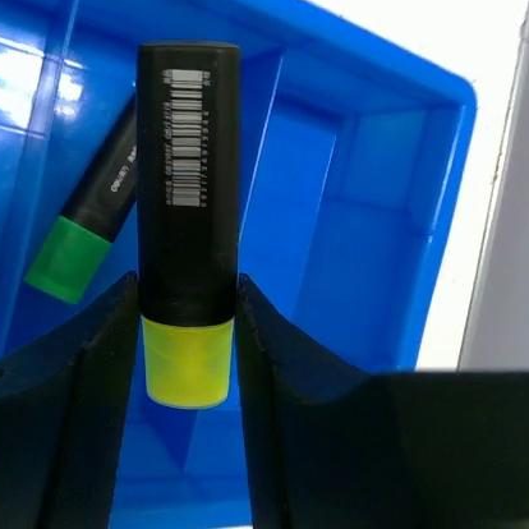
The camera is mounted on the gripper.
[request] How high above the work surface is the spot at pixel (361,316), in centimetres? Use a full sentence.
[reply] The spot at pixel (361,316) is 5.3 centimetres above the work surface.
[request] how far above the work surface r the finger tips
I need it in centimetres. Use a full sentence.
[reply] To bring its tips level with the work surface, the hand must descend 10.3 centimetres.
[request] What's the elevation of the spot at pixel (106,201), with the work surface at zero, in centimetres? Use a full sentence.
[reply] Relative to the work surface, the height of the spot at pixel (106,201) is 2.0 centimetres.
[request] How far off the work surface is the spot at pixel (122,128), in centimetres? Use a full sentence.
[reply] The spot at pixel (122,128) is 1.7 centimetres above the work surface.
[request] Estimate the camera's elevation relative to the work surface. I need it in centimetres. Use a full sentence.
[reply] The camera is 23.7 centimetres above the work surface.
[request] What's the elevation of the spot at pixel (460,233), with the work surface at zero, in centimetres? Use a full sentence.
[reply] The spot at pixel (460,233) is 0.0 centimetres above the work surface.
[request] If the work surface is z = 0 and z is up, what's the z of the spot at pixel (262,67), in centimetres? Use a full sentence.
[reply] Relative to the work surface, the height of the spot at pixel (262,67) is 3.9 centimetres.
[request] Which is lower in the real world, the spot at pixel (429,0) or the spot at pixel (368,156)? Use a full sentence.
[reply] The one that's lower is the spot at pixel (429,0).
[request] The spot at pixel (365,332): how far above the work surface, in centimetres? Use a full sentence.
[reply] The spot at pixel (365,332) is 5.8 centimetres above the work surface.
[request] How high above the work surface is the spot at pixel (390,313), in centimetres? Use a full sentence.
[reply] Measured up from the work surface, the spot at pixel (390,313) is at 6.9 centimetres.
